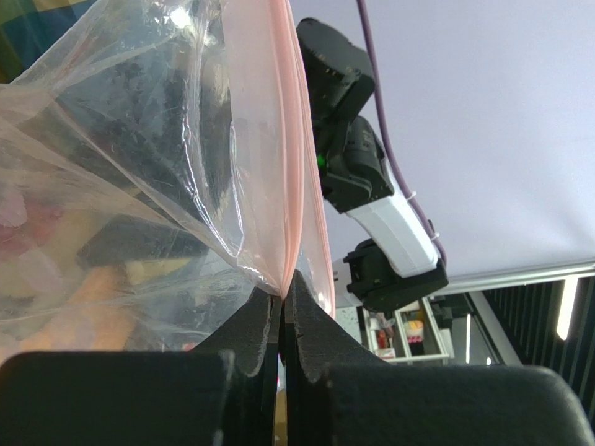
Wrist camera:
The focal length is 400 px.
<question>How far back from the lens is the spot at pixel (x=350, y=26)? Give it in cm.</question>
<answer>~70.9 centimetres</answer>
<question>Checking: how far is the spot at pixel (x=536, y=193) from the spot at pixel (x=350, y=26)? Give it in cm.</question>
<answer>~53.5 centimetres</answer>
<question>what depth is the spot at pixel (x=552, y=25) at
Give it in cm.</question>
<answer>~70.5 centimetres</answer>
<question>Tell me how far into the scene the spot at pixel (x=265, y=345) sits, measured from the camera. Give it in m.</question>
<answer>~0.080 metres</answer>
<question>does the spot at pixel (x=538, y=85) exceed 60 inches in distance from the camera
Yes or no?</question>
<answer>No</answer>
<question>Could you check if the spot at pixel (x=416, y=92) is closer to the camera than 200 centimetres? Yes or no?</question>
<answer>Yes</answer>
